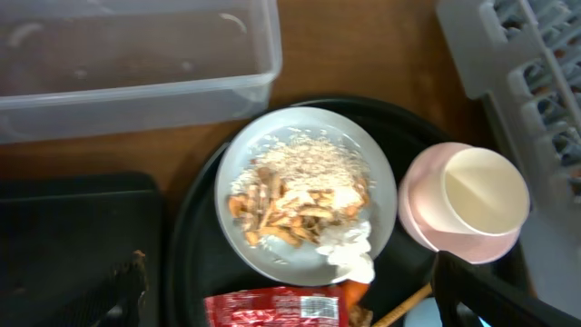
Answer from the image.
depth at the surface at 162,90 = 9 inches
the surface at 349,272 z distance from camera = 11 inches
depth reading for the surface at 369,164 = 13 inches
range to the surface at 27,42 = 14 inches
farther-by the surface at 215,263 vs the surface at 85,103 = 2 inches
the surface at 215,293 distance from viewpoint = 11 inches
